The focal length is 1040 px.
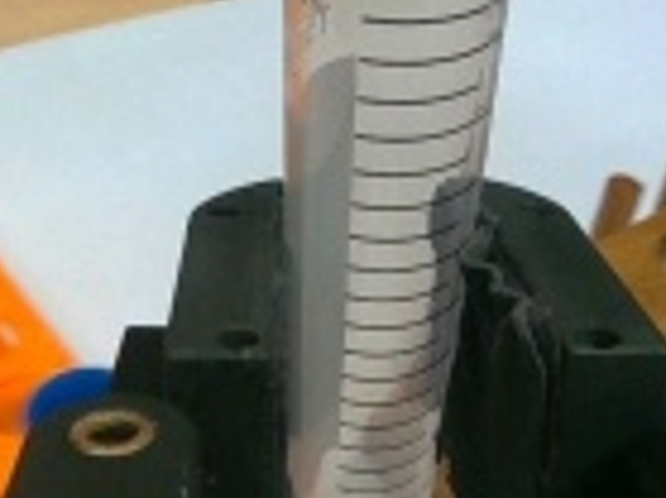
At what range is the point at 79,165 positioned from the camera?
37.9 cm

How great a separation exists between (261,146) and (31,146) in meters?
0.09

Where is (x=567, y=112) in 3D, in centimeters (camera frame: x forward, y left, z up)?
(46.2, -10.2, 6.0)

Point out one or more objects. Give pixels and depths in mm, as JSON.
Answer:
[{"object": "red-capped tube", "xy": [400, 141], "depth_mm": 69}]

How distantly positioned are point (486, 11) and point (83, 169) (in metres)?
0.33

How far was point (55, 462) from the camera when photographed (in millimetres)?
68

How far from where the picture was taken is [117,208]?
1.187ft

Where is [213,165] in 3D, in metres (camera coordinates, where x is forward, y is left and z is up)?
(0.392, 0.046, 0.032)

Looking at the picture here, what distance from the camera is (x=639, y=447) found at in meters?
0.07

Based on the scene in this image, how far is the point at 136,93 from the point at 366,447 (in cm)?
35.2

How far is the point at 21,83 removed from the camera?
0.42 m

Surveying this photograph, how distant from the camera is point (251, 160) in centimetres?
39.7

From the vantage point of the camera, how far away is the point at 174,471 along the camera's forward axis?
0.07 meters

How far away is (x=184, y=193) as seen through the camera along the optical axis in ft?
1.23
